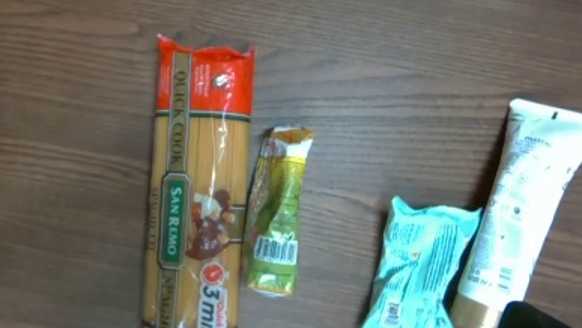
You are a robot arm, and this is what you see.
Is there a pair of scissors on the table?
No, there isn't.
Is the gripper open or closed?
Can't tell; too little of it is in view.
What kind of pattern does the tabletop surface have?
It has a dark brown wood-grain pattern.
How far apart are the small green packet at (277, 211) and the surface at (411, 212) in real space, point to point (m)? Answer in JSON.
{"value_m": 0.12}
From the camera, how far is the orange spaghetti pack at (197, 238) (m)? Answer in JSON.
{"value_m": 0.40}
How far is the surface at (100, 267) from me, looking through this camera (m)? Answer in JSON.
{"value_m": 0.42}
